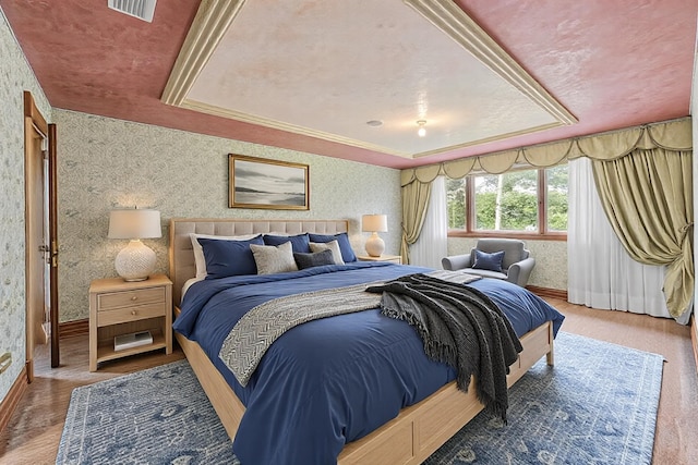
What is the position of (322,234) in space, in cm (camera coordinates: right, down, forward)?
(-35, 3, 423)

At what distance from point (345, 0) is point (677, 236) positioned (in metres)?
4.25

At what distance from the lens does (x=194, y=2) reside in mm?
1606

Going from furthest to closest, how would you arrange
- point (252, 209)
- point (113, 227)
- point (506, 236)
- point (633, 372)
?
1. point (506, 236)
2. point (252, 209)
3. point (113, 227)
4. point (633, 372)

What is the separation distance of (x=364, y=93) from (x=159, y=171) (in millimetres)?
2348

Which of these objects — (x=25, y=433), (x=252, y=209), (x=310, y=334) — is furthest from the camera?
(x=252, y=209)

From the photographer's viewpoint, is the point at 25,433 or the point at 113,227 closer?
the point at 25,433

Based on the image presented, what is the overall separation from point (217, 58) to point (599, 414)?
3313 millimetres

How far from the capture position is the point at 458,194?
19.0 ft

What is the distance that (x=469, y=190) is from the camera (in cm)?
562

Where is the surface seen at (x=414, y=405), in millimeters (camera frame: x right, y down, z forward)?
(298, 784, 1456)

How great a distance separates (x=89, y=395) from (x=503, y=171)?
529 cm

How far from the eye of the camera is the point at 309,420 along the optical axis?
3.82 feet

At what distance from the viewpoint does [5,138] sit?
1899 millimetres

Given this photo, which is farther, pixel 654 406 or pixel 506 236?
pixel 506 236

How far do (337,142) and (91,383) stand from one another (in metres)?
3.39

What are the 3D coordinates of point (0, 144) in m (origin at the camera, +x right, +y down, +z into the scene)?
(-1.96, -0.50, 1.82)

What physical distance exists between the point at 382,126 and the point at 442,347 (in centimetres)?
275

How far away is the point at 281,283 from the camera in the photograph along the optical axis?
8.44 ft

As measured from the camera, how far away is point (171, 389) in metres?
2.24

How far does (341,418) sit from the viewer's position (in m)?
1.20

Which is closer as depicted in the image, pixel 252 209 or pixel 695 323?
pixel 695 323

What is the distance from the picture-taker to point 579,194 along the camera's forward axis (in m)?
4.25
